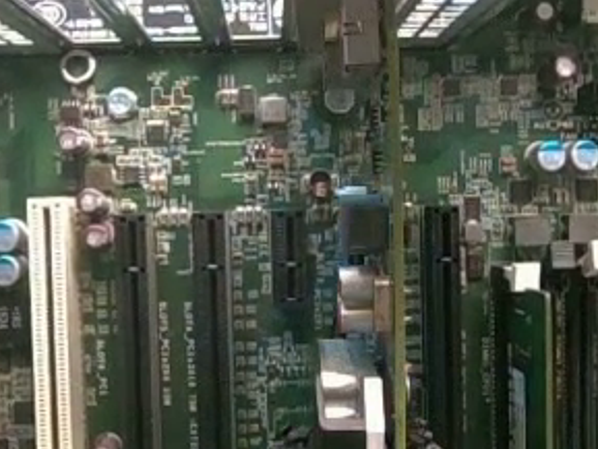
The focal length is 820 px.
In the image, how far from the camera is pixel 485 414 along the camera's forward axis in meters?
0.225

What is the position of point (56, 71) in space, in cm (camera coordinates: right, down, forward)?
(-6.5, -4.1, 21.9)

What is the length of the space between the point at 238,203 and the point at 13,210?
0.060 metres

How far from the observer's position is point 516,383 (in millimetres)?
210

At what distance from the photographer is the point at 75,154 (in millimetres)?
218

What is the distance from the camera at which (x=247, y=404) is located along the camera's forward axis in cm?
22.3

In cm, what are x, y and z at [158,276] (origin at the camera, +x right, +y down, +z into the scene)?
(-3.8, 1.4, 22.1)

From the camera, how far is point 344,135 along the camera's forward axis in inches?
8.74

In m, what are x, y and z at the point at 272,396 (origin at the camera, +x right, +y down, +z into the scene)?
(-0.007, 0.047, 0.224)

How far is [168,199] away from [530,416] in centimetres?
11.0

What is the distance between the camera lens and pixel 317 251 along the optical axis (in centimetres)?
22.2

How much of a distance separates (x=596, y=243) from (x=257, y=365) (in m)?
0.095

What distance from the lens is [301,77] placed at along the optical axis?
221mm

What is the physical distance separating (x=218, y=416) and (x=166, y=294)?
36 millimetres

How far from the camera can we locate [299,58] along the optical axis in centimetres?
22.1

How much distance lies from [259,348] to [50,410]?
5.6 cm

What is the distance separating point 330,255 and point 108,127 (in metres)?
0.069

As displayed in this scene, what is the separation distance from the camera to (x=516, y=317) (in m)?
0.209
